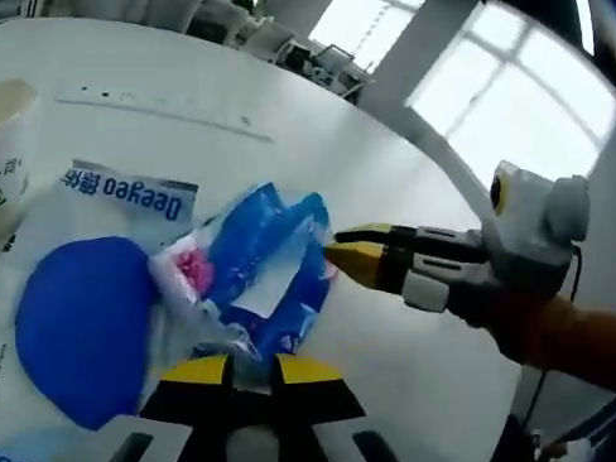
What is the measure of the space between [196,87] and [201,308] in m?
0.32

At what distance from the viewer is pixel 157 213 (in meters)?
0.16

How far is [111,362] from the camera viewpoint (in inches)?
3.90

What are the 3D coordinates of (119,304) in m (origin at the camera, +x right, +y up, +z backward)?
(-0.104, -0.043, -0.119)

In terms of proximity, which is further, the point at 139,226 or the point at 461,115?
the point at 461,115

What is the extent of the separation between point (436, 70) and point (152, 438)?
281.1 cm

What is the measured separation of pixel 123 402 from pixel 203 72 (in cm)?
44.4

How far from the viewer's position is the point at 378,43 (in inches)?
94.96

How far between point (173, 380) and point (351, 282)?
177 millimetres

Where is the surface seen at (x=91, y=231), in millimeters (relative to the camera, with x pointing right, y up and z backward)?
(-138, -1, -131)

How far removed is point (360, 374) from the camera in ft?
0.58

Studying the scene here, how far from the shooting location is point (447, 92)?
1.96 meters

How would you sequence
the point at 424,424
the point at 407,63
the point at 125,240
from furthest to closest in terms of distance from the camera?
the point at 407,63, the point at 424,424, the point at 125,240

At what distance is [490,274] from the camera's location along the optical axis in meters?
0.14

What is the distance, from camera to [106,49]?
0.909 feet

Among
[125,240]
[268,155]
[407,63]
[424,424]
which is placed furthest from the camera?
[407,63]

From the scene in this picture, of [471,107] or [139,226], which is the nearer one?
[139,226]

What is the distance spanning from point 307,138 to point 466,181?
1994 millimetres

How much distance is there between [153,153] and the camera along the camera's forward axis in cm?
20.2

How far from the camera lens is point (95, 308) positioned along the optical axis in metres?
0.11

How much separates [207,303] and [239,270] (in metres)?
0.02

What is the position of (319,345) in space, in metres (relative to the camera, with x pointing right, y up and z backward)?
(0.010, -0.080, -0.177)
